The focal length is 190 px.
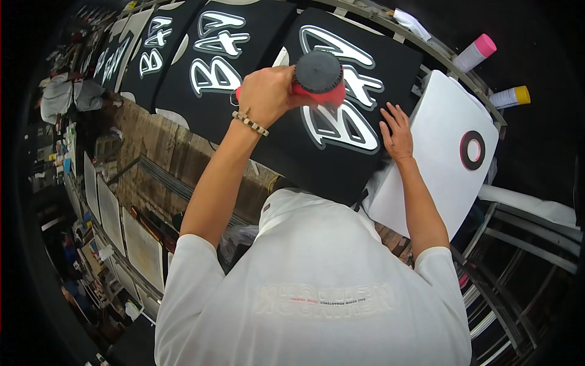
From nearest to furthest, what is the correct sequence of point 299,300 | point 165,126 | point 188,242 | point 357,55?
point 299,300 < point 188,242 < point 357,55 < point 165,126

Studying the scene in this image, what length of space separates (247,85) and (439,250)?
44.4 cm

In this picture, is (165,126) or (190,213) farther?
(165,126)

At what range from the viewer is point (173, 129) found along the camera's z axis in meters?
1.374

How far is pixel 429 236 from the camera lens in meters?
0.308

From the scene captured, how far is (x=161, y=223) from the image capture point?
5.366 feet

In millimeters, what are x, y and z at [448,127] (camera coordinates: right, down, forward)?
(468, -181, 450)

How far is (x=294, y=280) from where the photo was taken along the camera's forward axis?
0.227 meters

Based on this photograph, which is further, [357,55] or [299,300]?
[357,55]

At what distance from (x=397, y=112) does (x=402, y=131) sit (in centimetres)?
6.2

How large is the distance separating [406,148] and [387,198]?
16.9 cm

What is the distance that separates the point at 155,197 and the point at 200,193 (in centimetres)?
190.6

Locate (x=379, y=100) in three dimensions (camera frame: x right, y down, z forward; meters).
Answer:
(0.223, -0.239, 0.472)

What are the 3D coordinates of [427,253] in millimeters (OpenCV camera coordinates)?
(233, 131, 276)

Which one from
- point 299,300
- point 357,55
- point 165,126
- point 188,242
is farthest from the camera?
point 165,126

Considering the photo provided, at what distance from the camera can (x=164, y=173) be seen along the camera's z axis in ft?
4.849

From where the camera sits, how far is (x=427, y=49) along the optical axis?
0.400 meters

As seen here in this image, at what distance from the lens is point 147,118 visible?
1.359 metres

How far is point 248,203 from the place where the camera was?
1398mm

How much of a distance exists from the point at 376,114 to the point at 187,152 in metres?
1.568

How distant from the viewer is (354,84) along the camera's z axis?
470mm

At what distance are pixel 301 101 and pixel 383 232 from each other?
1.368m

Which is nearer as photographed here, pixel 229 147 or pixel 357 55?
pixel 229 147
